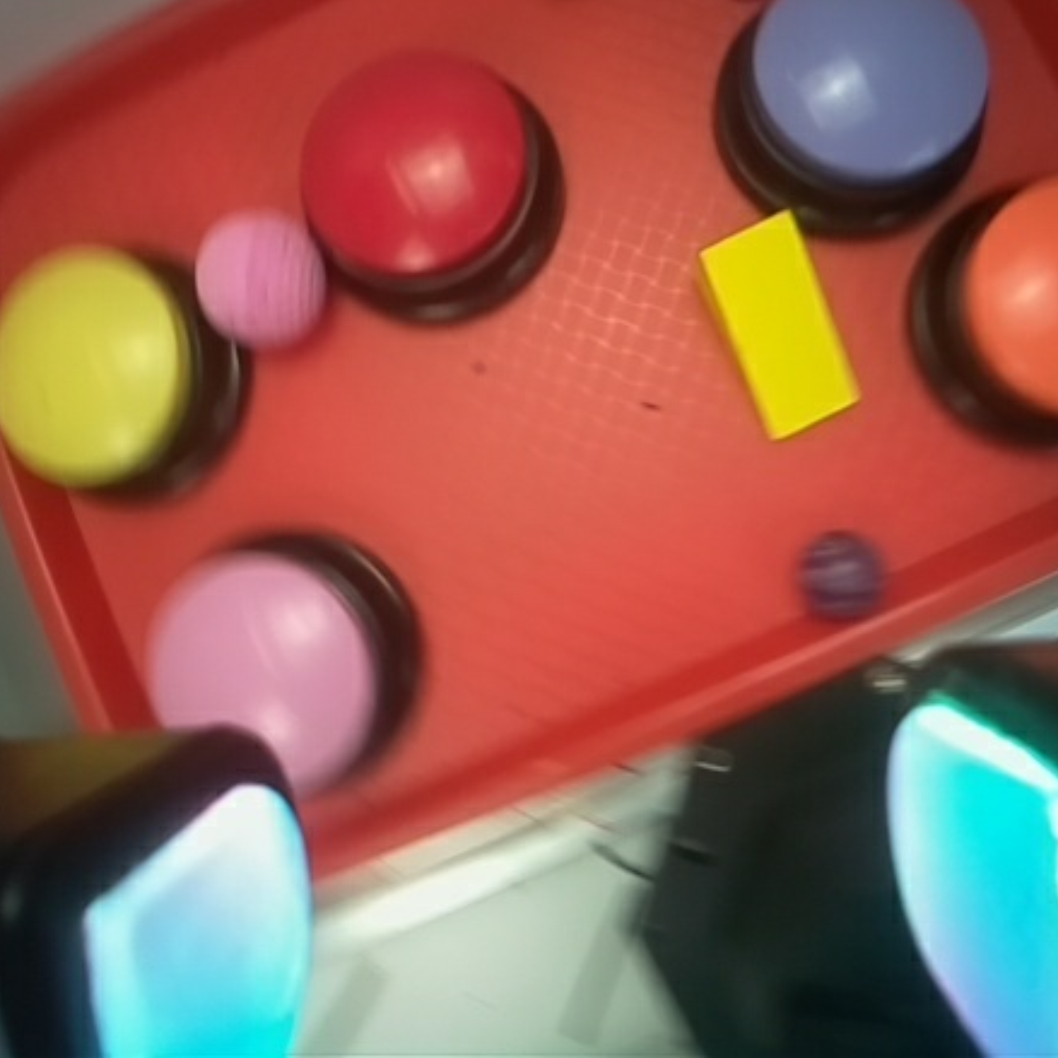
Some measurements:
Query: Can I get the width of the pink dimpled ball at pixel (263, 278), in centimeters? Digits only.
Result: 4.0
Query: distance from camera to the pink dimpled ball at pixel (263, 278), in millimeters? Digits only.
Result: 243
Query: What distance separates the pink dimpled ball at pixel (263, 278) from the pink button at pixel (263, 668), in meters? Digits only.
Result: 0.119
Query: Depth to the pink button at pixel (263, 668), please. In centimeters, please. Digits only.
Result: 23.4
